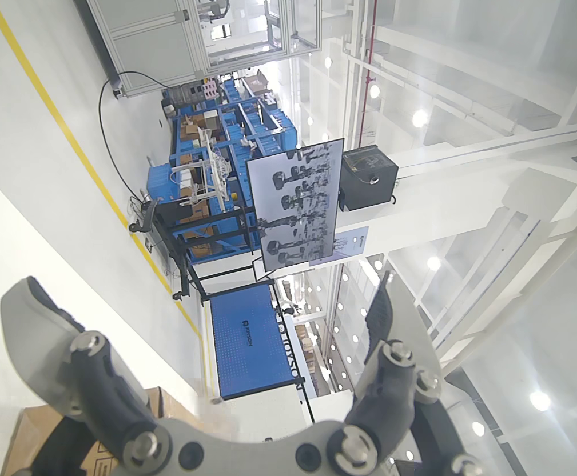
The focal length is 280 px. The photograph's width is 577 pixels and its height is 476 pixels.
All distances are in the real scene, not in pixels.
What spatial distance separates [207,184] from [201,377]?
7.251 ft

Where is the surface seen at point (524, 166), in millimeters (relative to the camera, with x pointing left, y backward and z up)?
(-3212, -4063, 973)

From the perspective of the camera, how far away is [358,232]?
378.1 cm

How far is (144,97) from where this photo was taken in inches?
135.05

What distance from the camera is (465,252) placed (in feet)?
16.812

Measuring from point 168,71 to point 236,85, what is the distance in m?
3.663

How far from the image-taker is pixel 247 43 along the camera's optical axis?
3.159m

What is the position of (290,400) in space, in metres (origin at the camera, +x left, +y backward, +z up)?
(-0.039, -2.923, -1.813)

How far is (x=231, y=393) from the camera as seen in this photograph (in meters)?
3.007

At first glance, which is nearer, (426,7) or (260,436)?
(260,436)

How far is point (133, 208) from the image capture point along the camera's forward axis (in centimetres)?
223.2

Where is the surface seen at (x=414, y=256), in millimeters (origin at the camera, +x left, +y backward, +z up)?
(-2523, -5826, -378)

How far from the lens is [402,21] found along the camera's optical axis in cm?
490.0

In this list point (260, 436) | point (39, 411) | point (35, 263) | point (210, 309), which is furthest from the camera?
point (210, 309)

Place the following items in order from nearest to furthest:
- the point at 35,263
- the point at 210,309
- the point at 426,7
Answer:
the point at 35,263 < the point at 210,309 < the point at 426,7

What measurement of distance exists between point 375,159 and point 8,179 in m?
3.641

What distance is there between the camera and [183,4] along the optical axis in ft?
7.413

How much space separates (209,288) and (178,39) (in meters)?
2.893

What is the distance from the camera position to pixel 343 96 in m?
5.815

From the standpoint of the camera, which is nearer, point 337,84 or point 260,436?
point 260,436

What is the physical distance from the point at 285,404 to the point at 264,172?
246.8 cm

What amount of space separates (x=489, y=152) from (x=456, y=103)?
3.123 ft

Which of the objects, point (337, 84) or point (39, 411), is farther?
point (337, 84)
